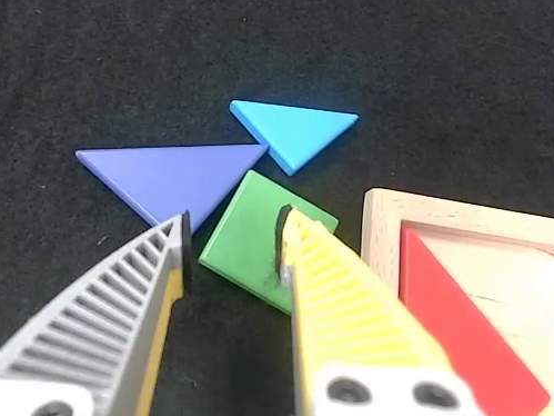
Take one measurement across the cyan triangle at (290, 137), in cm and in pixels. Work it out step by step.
True size ≈ 2.5 cm
Edge pixels: (286, 172), (294, 107)
Size in pixels = √((294 − 286)² + (172 − 107)²) = 65 px
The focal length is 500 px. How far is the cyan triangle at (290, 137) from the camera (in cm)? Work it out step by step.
Depth = focal length × true size / size in pixels = 500 × 2.5 / 65 = 19.2 cm
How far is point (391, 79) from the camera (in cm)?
20.1
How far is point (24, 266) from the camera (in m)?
0.164
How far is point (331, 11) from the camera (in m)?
0.209
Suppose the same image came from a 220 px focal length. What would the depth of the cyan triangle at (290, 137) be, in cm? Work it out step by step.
Depth = focal length × true size / size in pixels = 220 × 2.5 / 65 = 8.5 cm
